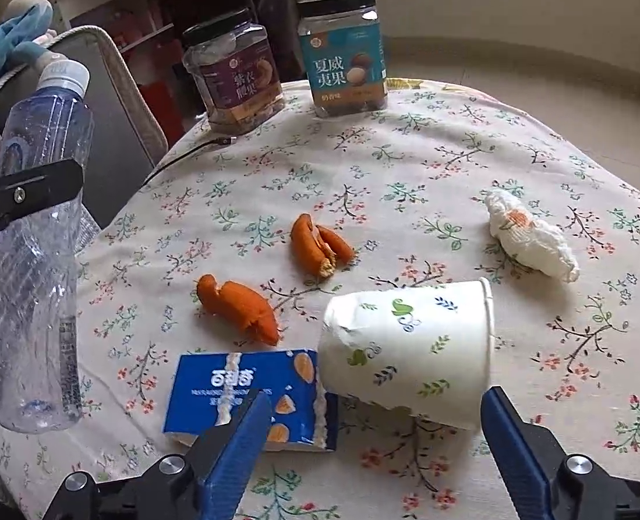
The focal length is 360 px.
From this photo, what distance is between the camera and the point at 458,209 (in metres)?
0.269

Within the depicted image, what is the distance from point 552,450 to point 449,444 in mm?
101

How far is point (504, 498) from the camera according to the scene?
0.128 meters

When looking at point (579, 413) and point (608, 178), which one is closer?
point (579, 413)

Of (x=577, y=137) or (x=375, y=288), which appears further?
(x=577, y=137)

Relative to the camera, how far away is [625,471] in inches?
4.33

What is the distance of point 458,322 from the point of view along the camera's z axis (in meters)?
0.146

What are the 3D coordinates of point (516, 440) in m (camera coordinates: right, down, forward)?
(0.050, 0.046, 0.074)

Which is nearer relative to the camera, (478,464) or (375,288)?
(478,464)

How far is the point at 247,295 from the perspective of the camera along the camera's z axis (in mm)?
236

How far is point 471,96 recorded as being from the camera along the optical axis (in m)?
0.399

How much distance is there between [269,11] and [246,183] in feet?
2.819

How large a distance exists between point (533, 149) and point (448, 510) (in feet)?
1.065

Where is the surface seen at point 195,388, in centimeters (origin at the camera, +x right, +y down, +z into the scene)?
(-7.6, 7.3, 19.6)

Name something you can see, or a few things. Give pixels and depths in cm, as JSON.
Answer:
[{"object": "paper cup", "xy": [413, 349], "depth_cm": 14.6}, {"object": "crumpled tissue", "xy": [533, 243], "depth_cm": 19.9}, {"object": "blue biscuit box", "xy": [195, 398], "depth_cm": 19.1}]

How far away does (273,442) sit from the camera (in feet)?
0.541

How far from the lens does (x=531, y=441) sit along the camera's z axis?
7.1 centimetres

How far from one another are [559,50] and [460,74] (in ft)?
1.627
